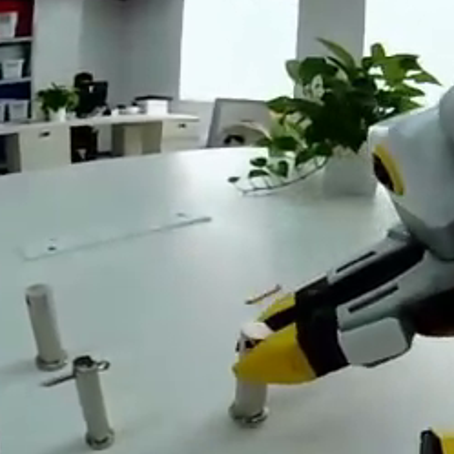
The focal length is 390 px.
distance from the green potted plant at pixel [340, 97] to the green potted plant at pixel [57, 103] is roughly 3011mm
